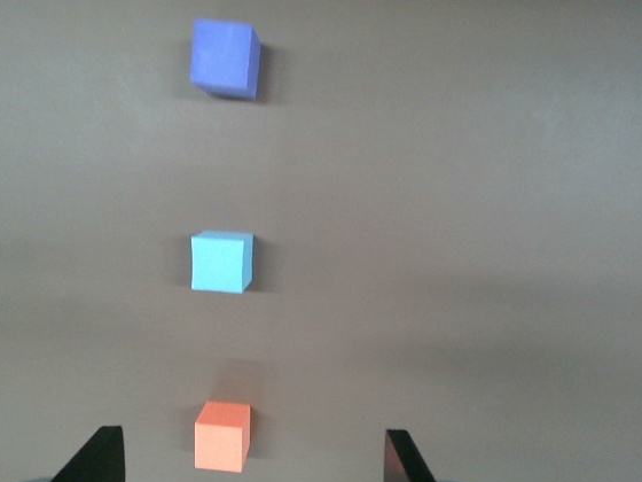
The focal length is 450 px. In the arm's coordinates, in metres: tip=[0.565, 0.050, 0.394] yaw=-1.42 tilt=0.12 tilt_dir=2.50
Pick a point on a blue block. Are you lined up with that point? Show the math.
Blue block: at (225, 46)
Where the gripper would land: (304, 261)
Gap right in the picture ~ -0.075 m
Gap up in the picture ~ 0.231 m
Picture right, in the arm's axes = (cos(yaw), sin(yaw)) = (cos(-1.42), sin(-1.42)) = (0.150, -0.989)
Picture up, in the arm's axes = (-sin(yaw), cos(yaw)) = (0.989, 0.150)
Move = gap right * picture right + gap up * picture up = -0.075 * (0.150, -0.989) + 0.231 * (0.989, 0.150) = (0.217, 0.109) m
New position = tip + move = (0.565, 0.050) + (0.217, 0.109) = (0.782, 0.159) m
Distance to move = sqrt(0.217**2 + 0.109**2) = 0.243 m
Lined up (within 0.02 m)? 0.243 >= 0.02, so no
